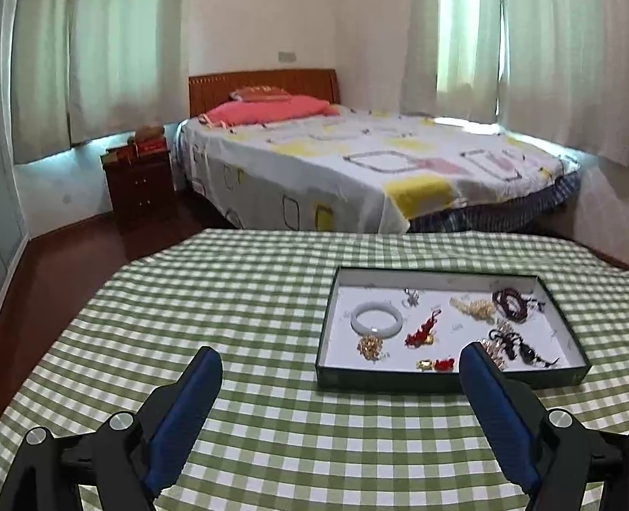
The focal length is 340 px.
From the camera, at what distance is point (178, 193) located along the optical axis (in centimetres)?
245.4

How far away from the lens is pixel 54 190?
6.307ft

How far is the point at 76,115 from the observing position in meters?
1.738

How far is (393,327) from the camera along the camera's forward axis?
426 millimetres

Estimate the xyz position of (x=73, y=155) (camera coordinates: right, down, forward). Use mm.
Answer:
(-1746, -713, 1918)

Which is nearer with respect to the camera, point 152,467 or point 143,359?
point 152,467

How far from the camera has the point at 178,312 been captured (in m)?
0.487

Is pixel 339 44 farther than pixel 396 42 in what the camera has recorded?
Yes

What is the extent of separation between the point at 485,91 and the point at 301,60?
1693 mm

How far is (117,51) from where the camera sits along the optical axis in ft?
5.818

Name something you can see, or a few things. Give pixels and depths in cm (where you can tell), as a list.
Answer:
- dark nightstand [137, 188]: 199.4 cm
- dark green tray [443, 384]: 32.7 cm
- white bangle [376, 319]
- dark red bead string [509, 302]
- bed [365, 166]: 92.6 cm

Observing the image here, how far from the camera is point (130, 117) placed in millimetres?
2030

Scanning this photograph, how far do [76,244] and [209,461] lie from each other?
2307 millimetres

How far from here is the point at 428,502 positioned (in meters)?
0.227

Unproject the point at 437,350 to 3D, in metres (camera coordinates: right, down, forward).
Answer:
(0.152, 0.119, 0.394)

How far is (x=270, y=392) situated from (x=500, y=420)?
31.3cm

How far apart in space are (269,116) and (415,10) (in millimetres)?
1286

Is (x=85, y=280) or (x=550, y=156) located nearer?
(x=550, y=156)
